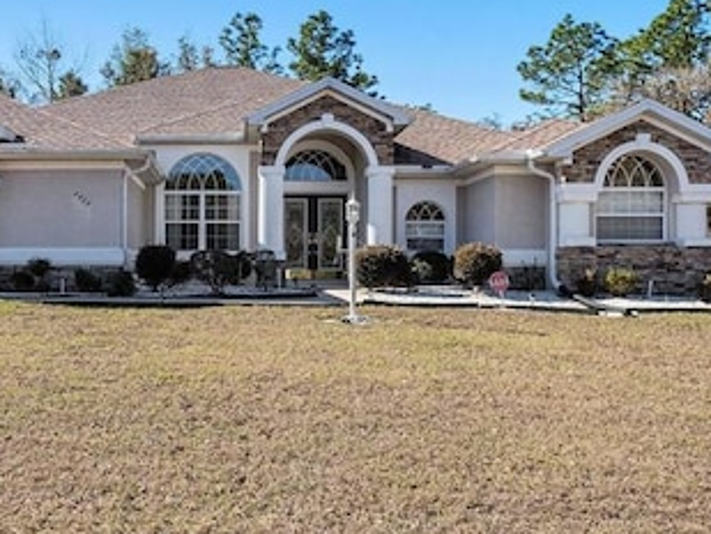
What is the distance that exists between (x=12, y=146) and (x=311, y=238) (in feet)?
29.1

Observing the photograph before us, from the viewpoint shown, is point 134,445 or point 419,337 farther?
point 419,337

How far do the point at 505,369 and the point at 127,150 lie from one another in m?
11.0

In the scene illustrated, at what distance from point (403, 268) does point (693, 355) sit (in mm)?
7674

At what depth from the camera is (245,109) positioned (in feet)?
74.5

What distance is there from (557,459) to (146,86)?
22274 millimetres

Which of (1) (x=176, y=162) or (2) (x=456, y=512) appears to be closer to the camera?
(2) (x=456, y=512)

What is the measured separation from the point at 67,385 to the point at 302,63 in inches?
1378

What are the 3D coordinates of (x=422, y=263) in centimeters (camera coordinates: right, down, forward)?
(157, -13, 2024)

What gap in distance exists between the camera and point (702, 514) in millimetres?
6330

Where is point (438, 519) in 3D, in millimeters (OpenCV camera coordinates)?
(529, 1716, 5829)

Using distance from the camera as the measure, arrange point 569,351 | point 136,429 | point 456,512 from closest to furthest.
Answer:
point 456,512
point 136,429
point 569,351

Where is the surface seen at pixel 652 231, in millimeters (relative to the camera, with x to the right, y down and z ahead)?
(7378, -1009, 21590)

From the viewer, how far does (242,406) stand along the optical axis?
8.20 metres

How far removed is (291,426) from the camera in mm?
7645

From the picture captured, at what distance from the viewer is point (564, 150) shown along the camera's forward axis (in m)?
20.1

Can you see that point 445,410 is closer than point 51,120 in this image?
Yes

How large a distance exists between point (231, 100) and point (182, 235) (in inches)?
214

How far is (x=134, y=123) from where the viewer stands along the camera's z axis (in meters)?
22.6

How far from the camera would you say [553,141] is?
20.5 meters

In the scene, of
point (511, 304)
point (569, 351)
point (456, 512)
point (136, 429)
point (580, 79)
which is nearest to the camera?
point (456, 512)

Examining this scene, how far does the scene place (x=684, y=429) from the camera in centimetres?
845

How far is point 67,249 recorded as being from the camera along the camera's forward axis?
725 inches
